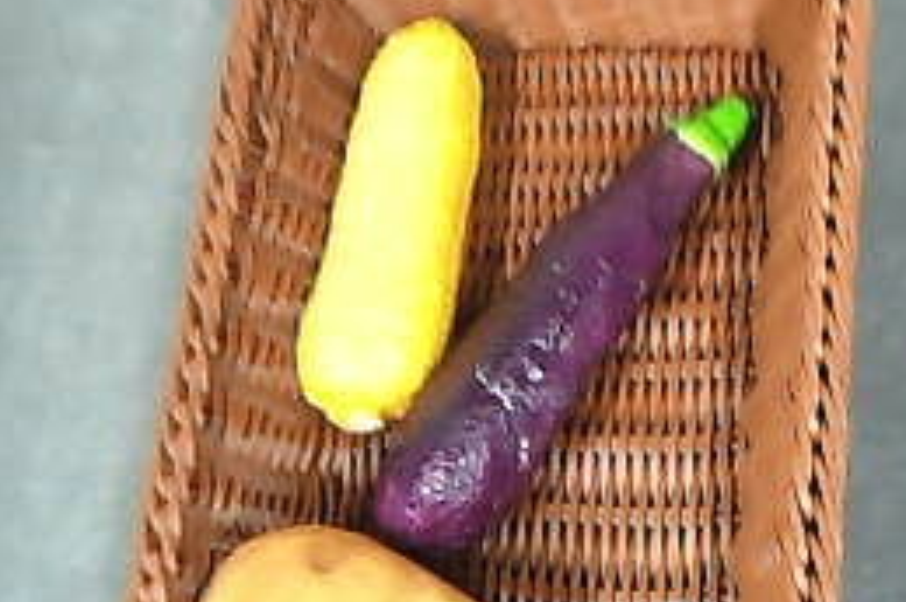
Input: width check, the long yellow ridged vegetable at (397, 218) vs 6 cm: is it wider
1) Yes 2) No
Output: 2
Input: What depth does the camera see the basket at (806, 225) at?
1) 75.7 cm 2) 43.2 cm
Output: 2
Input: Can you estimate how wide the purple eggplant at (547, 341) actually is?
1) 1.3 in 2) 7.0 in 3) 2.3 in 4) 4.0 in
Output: 1
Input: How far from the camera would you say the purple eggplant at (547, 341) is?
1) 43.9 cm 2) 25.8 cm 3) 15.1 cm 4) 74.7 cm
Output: 1
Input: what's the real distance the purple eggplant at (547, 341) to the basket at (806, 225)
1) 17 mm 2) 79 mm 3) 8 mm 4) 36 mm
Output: 2
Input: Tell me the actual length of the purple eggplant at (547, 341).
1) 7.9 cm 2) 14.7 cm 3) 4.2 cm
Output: 2
